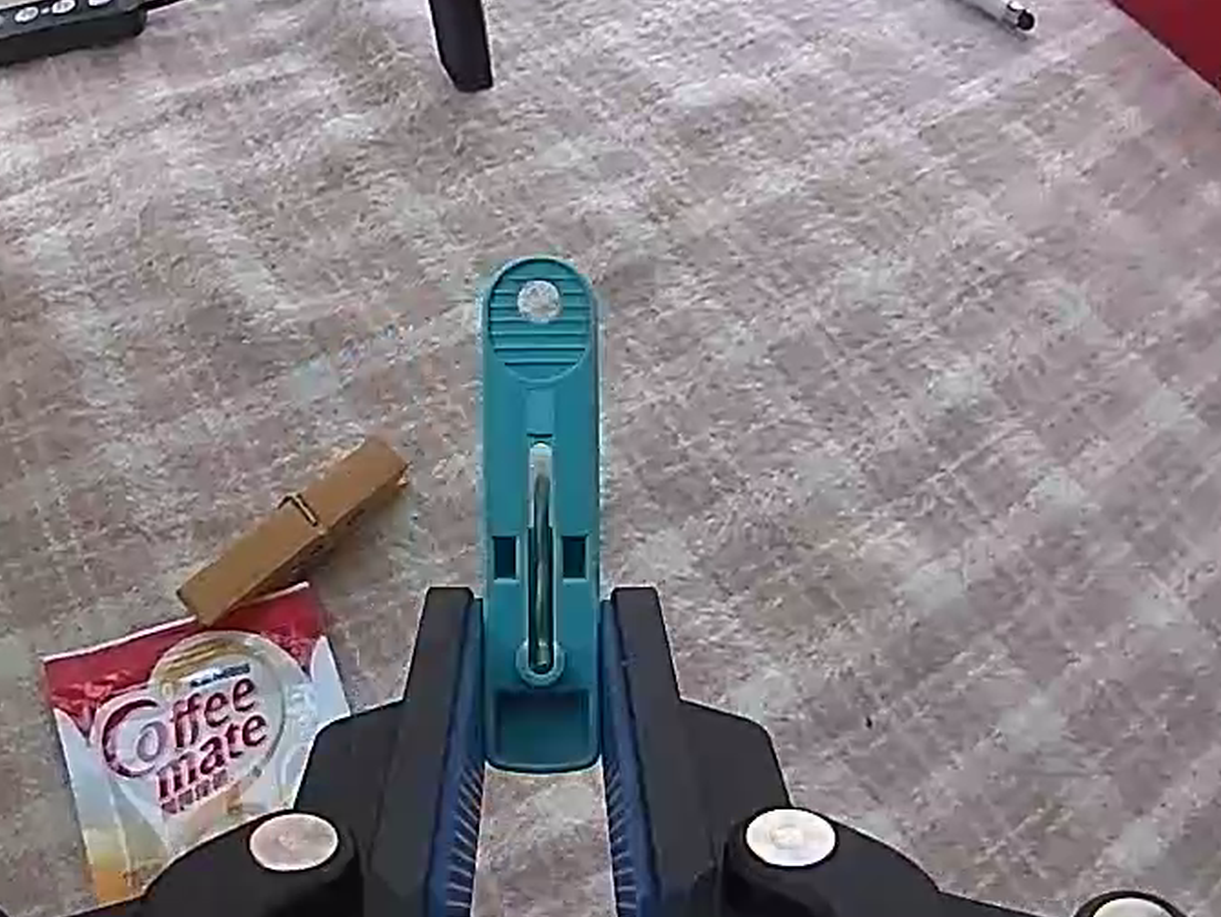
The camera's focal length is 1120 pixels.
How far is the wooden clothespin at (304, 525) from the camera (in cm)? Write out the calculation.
True size ≈ 5.8 cm
Opposite edges: (193, 615), (398, 450)
Apparent size = sqrt((398 - 193)^2 + (615 - 450)^2) = 263 px
Depth = focal length * true size / apparent size = 1120 * 5.8 / 263 = 24.7 cm
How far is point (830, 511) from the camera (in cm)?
25.4
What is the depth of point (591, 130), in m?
0.330
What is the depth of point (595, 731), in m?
0.114
